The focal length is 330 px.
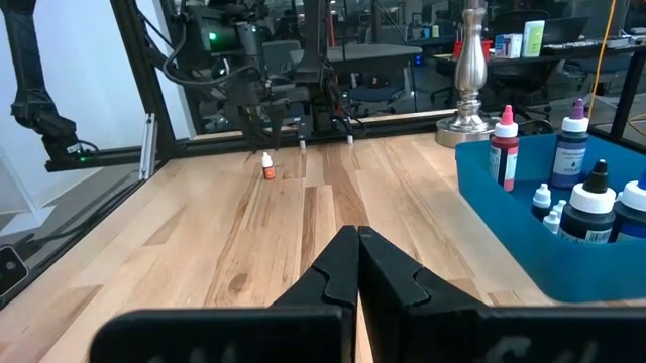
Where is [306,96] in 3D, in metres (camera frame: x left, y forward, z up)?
(0.036, 0.551, 0.145)

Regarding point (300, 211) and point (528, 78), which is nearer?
point (300, 211)

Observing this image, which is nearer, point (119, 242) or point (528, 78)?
point (119, 242)

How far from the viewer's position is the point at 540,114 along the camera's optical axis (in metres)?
3.349

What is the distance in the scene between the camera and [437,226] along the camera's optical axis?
0.407m

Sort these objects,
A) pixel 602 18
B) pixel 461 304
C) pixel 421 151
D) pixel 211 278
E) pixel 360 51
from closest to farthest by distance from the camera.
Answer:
pixel 461 304, pixel 211 278, pixel 421 151, pixel 360 51, pixel 602 18

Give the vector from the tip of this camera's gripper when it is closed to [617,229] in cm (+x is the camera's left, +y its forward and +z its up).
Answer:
(-22.5, 15.4, -2.0)

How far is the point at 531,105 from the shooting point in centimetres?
345.0

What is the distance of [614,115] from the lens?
10.547 ft

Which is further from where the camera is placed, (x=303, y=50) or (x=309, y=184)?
(x=303, y=50)

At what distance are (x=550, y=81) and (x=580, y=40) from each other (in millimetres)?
754

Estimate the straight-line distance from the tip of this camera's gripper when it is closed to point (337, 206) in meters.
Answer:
0.368

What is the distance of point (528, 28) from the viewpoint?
2.422 meters

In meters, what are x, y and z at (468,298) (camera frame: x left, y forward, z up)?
(-0.026, 0.061, -0.022)

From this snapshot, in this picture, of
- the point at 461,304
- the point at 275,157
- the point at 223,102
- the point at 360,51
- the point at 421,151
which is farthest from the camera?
the point at 360,51

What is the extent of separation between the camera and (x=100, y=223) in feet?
1.665

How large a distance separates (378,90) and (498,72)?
116.5cm

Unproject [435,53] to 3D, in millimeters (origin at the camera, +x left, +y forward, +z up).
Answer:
(-1251, 3782, 1495)

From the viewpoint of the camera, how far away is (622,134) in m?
2.945

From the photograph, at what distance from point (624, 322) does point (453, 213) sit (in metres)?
0.418

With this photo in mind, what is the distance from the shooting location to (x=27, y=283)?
0.383 meters

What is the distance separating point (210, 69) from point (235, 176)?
8.21 inches

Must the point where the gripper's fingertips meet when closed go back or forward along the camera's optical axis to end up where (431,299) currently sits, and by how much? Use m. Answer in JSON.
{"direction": "back", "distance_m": 0.050}

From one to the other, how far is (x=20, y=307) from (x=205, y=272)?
0.197 metres

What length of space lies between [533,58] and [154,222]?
2886 millimetres

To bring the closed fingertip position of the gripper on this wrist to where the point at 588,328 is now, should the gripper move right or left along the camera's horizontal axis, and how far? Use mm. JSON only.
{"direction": "right", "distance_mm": 18}

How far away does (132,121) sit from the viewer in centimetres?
304.7
